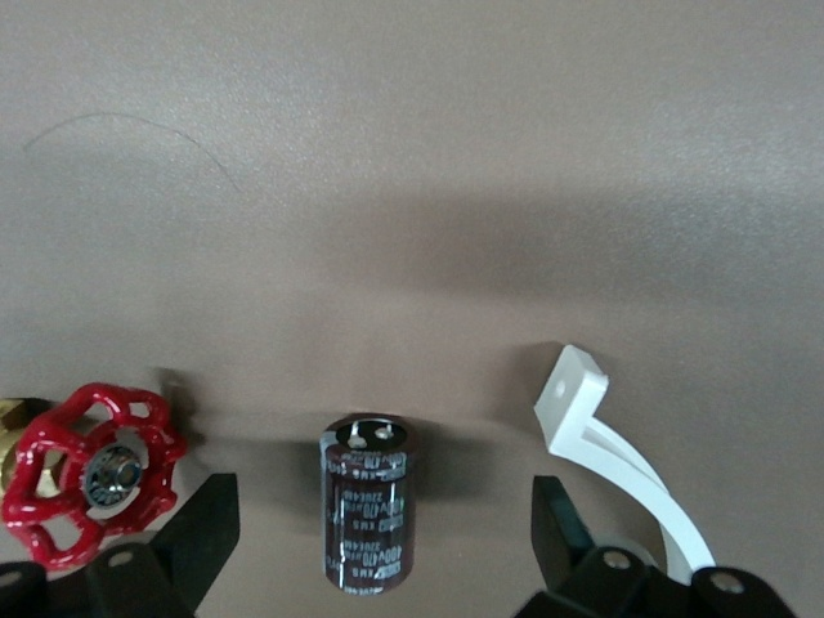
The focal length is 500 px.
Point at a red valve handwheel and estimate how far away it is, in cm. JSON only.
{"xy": [89, 473], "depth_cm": 13.3}
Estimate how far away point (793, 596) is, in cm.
17.6
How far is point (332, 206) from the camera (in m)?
0.150
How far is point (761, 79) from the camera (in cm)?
13.7
